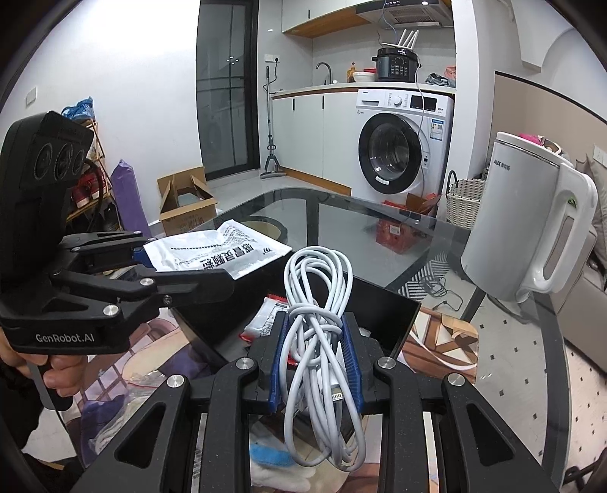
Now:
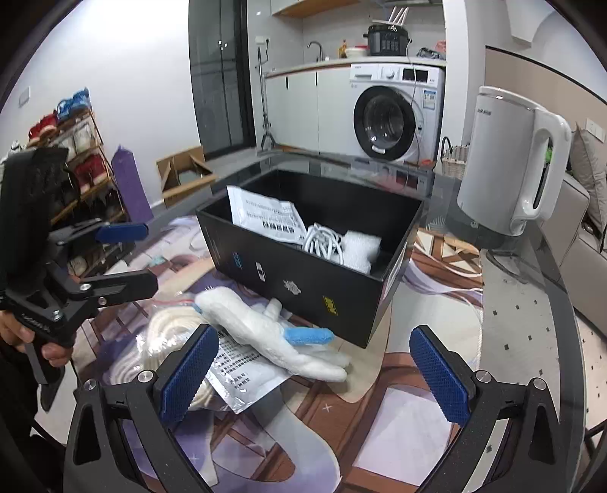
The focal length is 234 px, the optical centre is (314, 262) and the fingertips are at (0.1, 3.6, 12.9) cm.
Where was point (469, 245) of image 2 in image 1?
[469, 325]
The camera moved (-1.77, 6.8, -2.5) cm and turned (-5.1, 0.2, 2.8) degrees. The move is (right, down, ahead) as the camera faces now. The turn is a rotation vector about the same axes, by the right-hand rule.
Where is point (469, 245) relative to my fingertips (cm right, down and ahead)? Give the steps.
Match in image 1: (469, 325)
Lens distortion: too large to triangulate
Depth by eye: about 25.8 cm
Right of the camera: about 20.4 cm
Down from the camera: about -2.3 cm
Offset = (right, down, depth) - fingertips = (20.4, -2.3, 25.8) - (0.1, 3.6, 12.9) = (20.3, -5.9, 12.9) cm
Between the fingers? no
